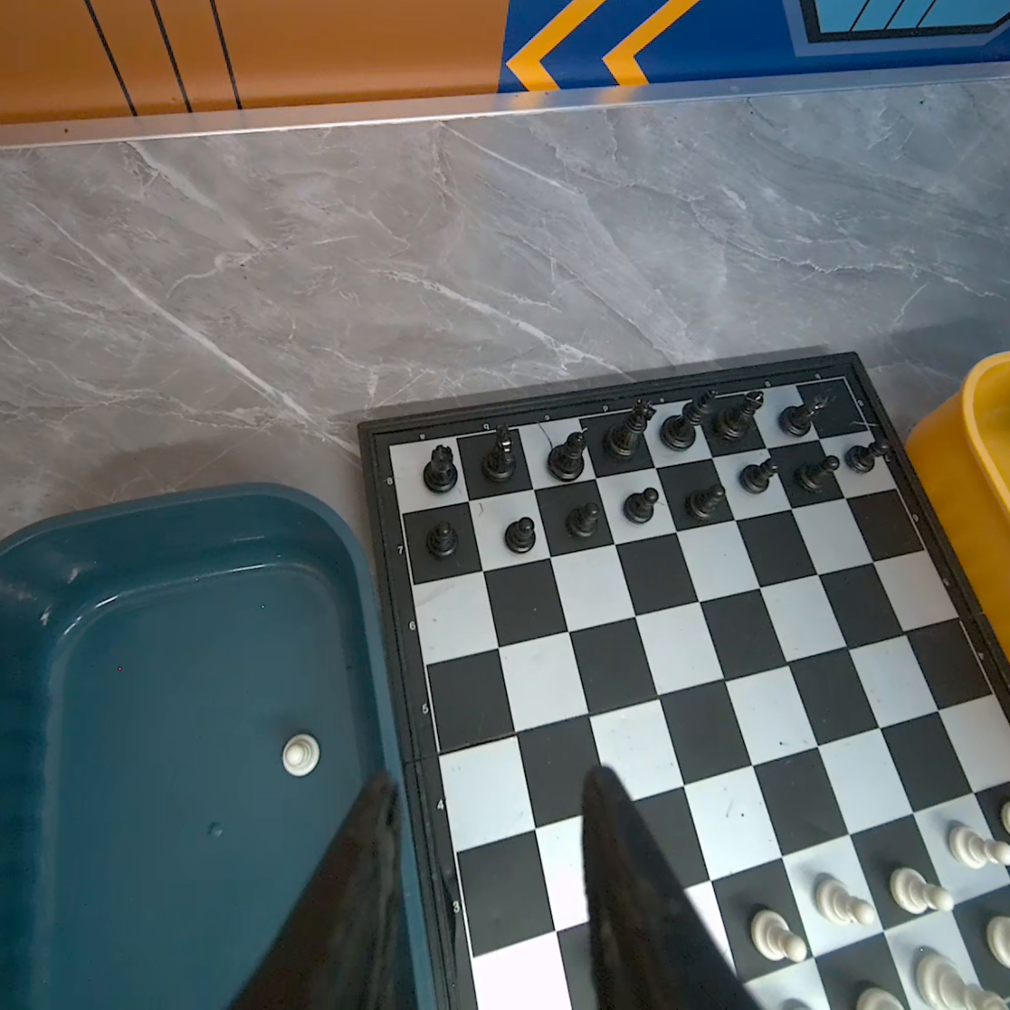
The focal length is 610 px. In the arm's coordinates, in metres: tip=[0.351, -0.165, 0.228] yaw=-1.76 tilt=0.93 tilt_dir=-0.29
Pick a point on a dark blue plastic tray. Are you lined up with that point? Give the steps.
Dark blue plastic tray: pixel (108, 842)
Going straight down, the gripper lands at: (428, 789)
Gap right in the image ≈ -0.133 m
Gap up in the image ≈ -0.017 m
Image right, in the arm's axes = (cos(yaw), sin(yaw)) = (cos(-1.76), sin(-1.76)) = (-0.188, -0.982)
Image up, in the arm's axes = (-sin(yaw), cos(yaw)) = (0.982, -0.188)
Move = gap right · image right + gap up · image up = -0.133 · (-0.188, -0.982) + (-0.017) · (0.982, -0.188) = (0.008, 0.134) m
Goal = tip + move = (0.351, -0.165) + (0.008, 0.134) = (0.359, -0.031) m
Length of the move = √(0.008² + 0.134²) = 0.134 m
Lined up (within 0.02 m)? 0.134 ≥ 0.02, so no
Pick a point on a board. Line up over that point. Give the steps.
Board: pixel (759, 653)
Going straight down, the gripper lands at: (428, 789)
Gap right in the image ≈ 0.163 m
Gap up in the image ≈ 0.056 m
Image right, in the arm's axes = (cos(yaw), sin(yaw)) = (cos(-1.76), sin(-1.76)) = (-0.188, -0.982)
Image up, in the arm's axes = (-sin(yaw), cos(yaw)) = (0.982, -0.188)
Move = gap right · image right + gap up · image up = 0.163 · (-0.188, -0.982) + 0.056 · (0.982, -0.188) = (0.024, -0.171) m
Goal = tip + move = (0.351, -0.165) + (0.024, -0.171) = (0.375, -0.336) m
Length of the move = √(0.024² + (-0.171)²) = 0.173 m
Lined up before the move (within 0.02 m)? 0.173 ≥ 0.02, so no
